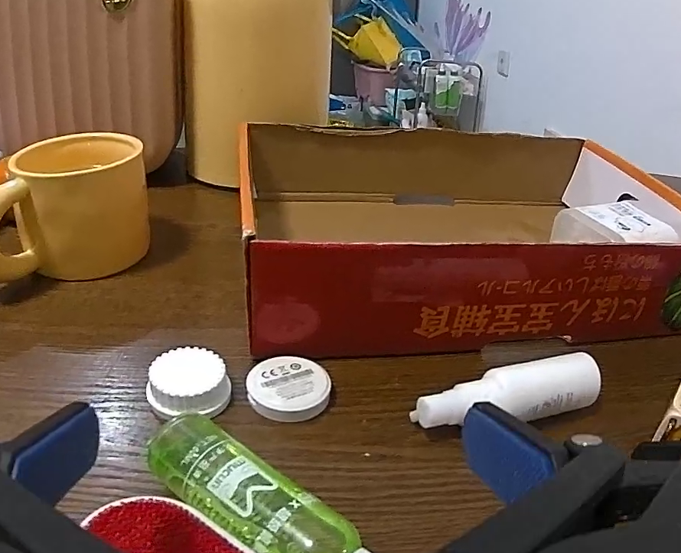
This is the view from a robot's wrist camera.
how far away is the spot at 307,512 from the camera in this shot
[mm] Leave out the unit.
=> 184
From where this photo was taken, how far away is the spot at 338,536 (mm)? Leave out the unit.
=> 180
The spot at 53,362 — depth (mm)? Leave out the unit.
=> 283
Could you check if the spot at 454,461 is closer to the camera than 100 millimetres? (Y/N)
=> N
